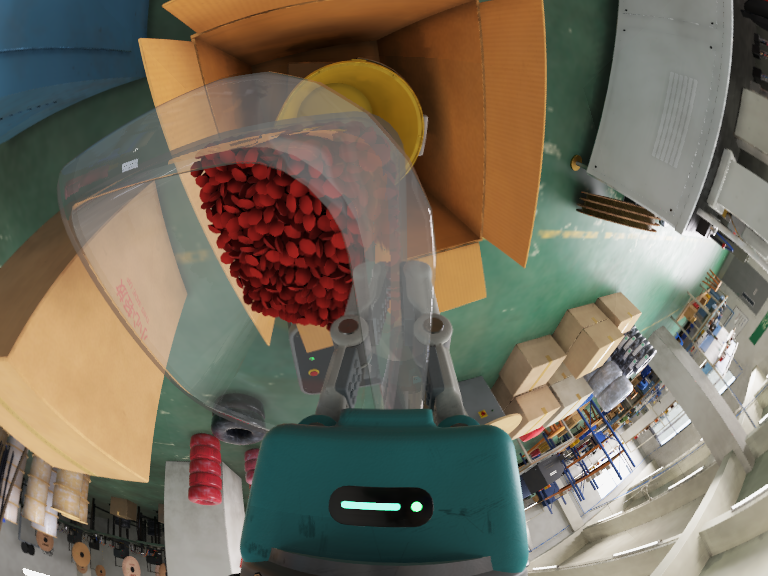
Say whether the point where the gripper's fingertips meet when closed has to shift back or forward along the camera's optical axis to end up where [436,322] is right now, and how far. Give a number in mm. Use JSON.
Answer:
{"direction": "back", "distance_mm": 26}

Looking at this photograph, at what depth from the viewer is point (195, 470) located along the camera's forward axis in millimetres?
1537

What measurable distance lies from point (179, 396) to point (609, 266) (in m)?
3.332

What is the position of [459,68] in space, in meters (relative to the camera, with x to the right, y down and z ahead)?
(0.136, -0.395, 0.417)

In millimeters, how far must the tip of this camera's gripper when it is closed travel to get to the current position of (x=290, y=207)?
66

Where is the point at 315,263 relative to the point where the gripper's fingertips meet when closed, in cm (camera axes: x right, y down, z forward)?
(-4.2, -1.6, 4.3)

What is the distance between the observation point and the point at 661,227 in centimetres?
192.6

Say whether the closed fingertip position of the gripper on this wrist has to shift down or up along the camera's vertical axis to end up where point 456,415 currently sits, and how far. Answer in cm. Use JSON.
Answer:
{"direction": "down", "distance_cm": 3.1}

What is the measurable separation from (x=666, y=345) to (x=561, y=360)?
4.495 m

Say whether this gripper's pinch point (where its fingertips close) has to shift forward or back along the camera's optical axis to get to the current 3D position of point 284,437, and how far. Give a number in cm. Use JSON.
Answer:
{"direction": "back", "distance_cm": 6.5}

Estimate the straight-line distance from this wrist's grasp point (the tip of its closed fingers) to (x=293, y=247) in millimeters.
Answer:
67

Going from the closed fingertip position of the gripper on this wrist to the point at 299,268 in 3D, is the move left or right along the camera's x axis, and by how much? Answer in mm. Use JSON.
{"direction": "left", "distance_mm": 54}

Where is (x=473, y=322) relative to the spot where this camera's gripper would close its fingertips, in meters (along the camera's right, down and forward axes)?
(0.558, 0.215, 1.667)

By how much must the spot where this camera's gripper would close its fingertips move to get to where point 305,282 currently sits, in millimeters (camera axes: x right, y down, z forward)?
(-51, -5, 53)

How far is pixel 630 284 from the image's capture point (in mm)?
2334

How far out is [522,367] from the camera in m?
2.079

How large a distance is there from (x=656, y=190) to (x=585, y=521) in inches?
429.85

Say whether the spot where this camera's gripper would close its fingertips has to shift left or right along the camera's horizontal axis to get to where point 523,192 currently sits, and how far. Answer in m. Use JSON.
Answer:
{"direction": "right", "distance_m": 0.219}

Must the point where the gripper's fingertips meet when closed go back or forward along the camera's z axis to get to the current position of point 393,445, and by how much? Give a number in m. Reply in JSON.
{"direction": "back", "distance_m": 0.067}

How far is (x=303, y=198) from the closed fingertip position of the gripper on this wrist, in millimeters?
63
